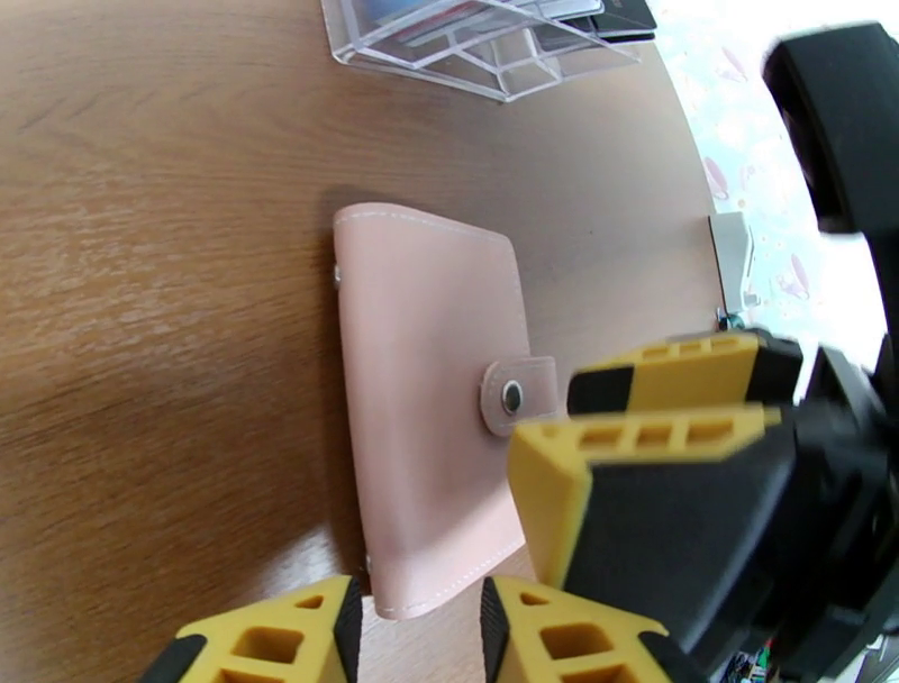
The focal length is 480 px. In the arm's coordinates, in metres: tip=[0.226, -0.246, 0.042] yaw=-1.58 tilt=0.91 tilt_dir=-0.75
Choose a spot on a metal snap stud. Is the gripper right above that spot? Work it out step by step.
Metal snap stud: at (512, 394)
Going straight down, the gripper lands at: (384, 565)
Gap right in the image ≈ 0.042 m
Gap up in the image ≈ 0.042 m
Image right, in the arm's axes = (cos(yaw), sin(yaw)) = (cos(-1.58), sin(-1.58)) = (-0.009, -1.000)
Image up, in the arm's axes = (-sin(yaw), cos(yaw)) = (1.000, -0.009)
Move = gap right × image right + gap up × image up = 0.042 × (-0.009, -1.000) + 0.042 × (1.000, -0.009) = (0.042, -0.042) m
Goal = tip + move = (0.226, -0.246) + (0.042, -0.042) = (0.268, -0.288) m
Length of the move = √(0.042² + (-0.042)²) = 0.059 m
Lined up (within 0.02 m)? 0.059 ≥ 0.02, so no
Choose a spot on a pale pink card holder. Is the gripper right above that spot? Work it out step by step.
Pale pink card holder: at (442, 371)
Going straight down, the gripper lands at: (384, 565)
Gap right in the image ≈ 0.016 m
Gap up in the image ≈ 0.048 m
Image right, in the arm's axes = (cos(yaw), sin(yaw)) = (cos(-1.58), sin(-1.58)) = (-0.009, -1.000)
Image up, in the arm's axes = (-sin(yaw), cos(yaw)) = (1.000, -0.009)
Move = gap right × image right + gap up × image up = 0.016 × (-0.009, -1.000) + 0.048 × (1.000, -0.009) = (0.048, -0.016) m
Goal = tip + move = (0.226, -0.246) + (0.048, -0.016) = (0.274, -0.262) m
Length of the move = √(0.048² + (-0.016)²) = 0.051 m
Lined up (within 0.02 m)? 0.051 ≥ 0.02, so no
